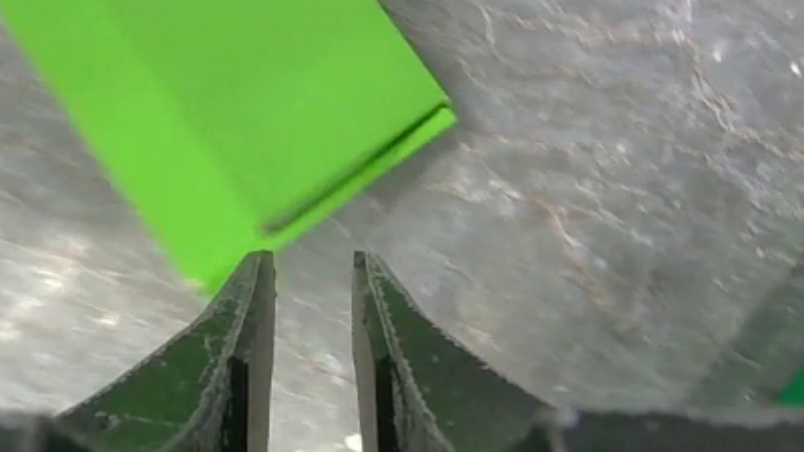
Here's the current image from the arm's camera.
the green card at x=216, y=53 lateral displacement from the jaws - 0.025 m to the left
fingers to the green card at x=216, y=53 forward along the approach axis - 0.080 m
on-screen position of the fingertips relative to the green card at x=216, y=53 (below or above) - below
